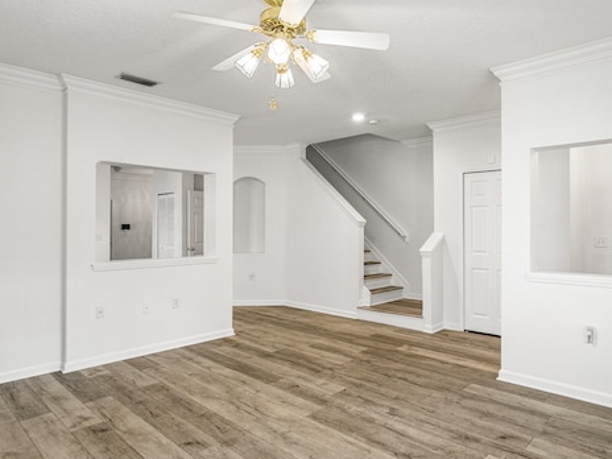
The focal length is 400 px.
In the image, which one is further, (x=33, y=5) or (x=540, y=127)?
(x=540, y=127)

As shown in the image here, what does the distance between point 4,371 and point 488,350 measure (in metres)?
4.60

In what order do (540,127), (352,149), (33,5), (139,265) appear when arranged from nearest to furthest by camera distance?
1. (33,5)
2. (540,127)
3. (139,265)
4. (352,149)

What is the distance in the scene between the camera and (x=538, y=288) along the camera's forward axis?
3.22m

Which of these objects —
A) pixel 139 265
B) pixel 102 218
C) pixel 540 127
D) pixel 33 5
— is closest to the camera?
pixel 33 5

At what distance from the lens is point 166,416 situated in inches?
112

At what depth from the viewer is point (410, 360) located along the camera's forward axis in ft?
13.0

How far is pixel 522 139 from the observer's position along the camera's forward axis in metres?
3.30

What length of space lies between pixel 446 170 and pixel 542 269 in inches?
77.7

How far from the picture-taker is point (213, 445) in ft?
8.07

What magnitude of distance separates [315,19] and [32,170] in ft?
9.40

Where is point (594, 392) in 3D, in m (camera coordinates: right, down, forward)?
(2.19, 1.23, 2.91)

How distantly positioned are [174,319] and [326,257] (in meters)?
2.53

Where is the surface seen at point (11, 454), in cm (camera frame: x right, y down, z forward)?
(-172, 132, 243)

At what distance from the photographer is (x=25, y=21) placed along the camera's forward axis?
2781mm

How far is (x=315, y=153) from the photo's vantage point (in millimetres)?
7926

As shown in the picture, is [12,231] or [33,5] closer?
[33,5]

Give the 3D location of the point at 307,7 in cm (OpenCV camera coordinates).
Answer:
(1, -114, 207)

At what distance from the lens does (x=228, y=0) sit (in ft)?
8.04

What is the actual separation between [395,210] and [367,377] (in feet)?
12.4

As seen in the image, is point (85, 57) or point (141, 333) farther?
point (141, 333)

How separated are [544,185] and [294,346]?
3.07 meters

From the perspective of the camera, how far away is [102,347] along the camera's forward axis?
13.1 ft
